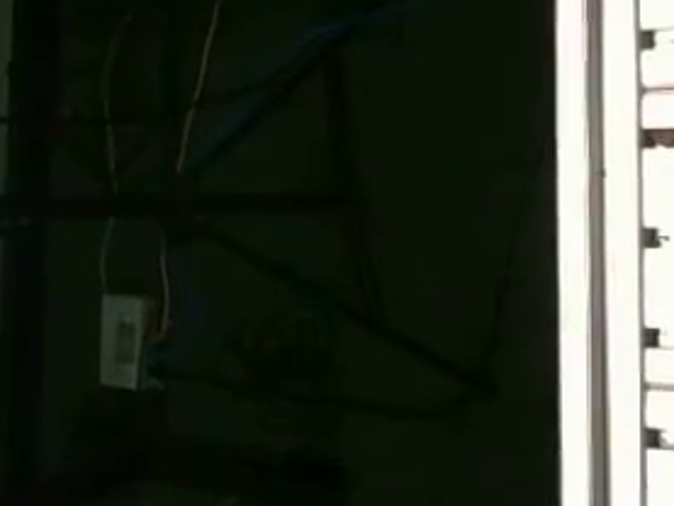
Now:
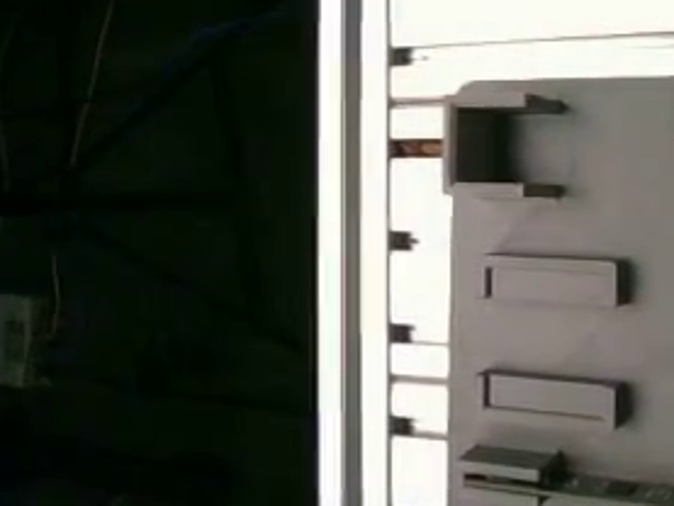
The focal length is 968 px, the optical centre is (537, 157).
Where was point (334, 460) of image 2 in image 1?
[583, 474]
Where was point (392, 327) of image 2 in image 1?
[645, 330]
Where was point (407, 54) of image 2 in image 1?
[653, 37]
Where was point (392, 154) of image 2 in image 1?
[643, 144]
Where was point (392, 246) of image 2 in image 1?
[644, 243]
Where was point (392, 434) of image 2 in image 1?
[646, 446]
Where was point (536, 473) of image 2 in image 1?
out of view
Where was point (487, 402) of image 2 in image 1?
out of view
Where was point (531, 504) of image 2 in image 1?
out of view
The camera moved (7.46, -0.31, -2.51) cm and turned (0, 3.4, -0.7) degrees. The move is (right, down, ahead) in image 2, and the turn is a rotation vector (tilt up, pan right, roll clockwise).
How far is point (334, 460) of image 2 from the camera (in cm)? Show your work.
Same point in image 1: (583, 474)
Lens distortion: small
Corrected for the turn = (583, 474) rotated by (0, -3.4, 0.7) degrees = (522, 474)
Disparity in x = 522 - 334 = 188 px
Pixels from centre = 522 - 537 = -15 px
Depth = (focal length * move right - pixels from centre * move ahead) / disparity = (968 * 7.46 - (-15) * (-2.51)) / 188 = (7221.28 - 37.65) / 188 = 7183.63 / 188 = 38.2 cm
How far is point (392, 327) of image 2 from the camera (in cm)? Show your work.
Same point in image 1: (645, 330)
Lens distortion: small
Corrected for the turn = (645, 330) rotated by (0, -3.4, 0.7) degrees = (585, 330)
Disparity in x = 585 - 392 = 193 px
Pixels from centre = 585 - 537 = 48 px
Depth = (focal length * move right - pixels from centre * move ahead) / disparity = (968 * 7.46 - 48 * (-2.51)) / 193 = (7221.28 - (-120.48)) / 193 = 7341.76 / 193 = 38.0 cm
